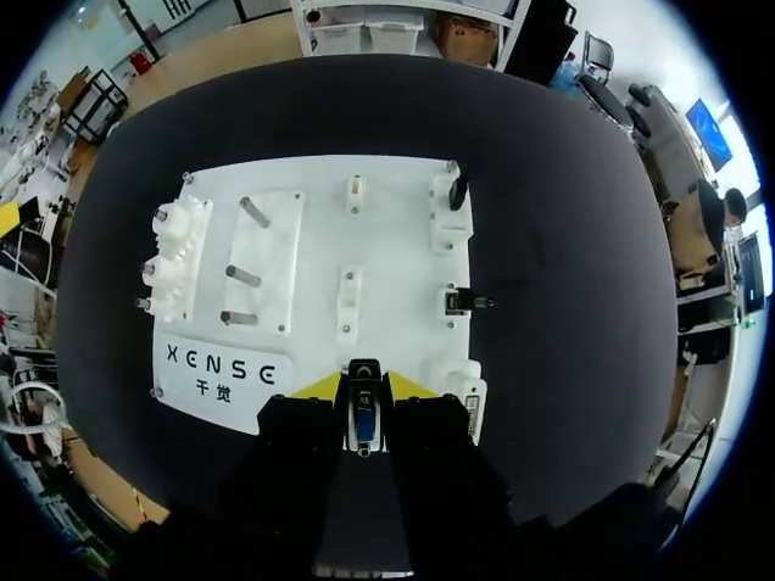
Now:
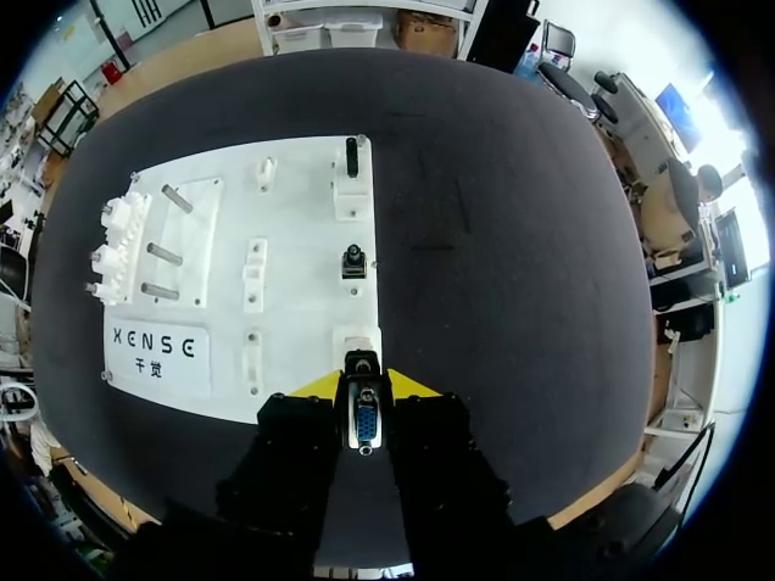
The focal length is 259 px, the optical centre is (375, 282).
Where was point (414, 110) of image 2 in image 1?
[492, 136]
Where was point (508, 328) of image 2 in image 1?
[568, 357]
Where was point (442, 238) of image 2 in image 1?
[523, 273]
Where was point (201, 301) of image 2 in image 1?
[286, 328]
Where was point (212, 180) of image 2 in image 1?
[292, 194]
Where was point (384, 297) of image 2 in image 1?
[475, 331]
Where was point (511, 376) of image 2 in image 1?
[565, 400]
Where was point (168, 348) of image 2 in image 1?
[241, 374]
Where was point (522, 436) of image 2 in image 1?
[566, 452]
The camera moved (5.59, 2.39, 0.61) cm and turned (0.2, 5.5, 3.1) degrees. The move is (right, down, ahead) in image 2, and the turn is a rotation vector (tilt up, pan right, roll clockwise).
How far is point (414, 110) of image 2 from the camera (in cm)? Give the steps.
In image 1: (492, 136)
Lens distortion: too large to triangulate
Depth: about 24.5 cm
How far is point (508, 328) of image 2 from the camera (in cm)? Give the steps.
In image 1: (568, 357)
Lens distortion: too large to triangulate
Depth: about 20.4 cm
